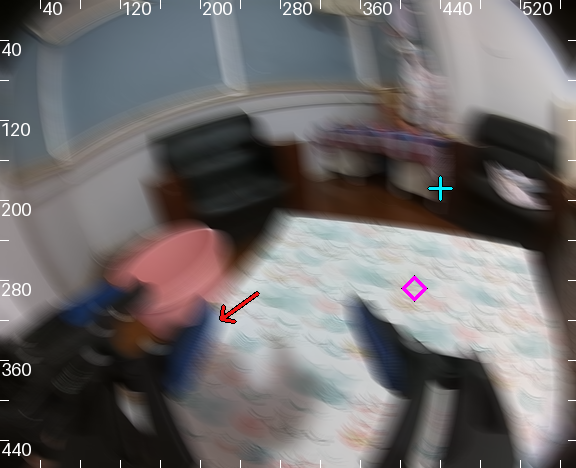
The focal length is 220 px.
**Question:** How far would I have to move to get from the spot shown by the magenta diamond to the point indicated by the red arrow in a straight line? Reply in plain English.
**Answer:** Roughly 25.2 centimeters.

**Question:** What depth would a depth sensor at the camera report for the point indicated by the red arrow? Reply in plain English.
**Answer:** Estimated at 26.1 centimeters.

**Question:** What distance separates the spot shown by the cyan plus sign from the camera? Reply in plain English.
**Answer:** Depth: 112.2 centimeters.

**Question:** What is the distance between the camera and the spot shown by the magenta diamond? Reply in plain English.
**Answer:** The camera is 25.2 centimeters from the spot shown by the magenta diamond.

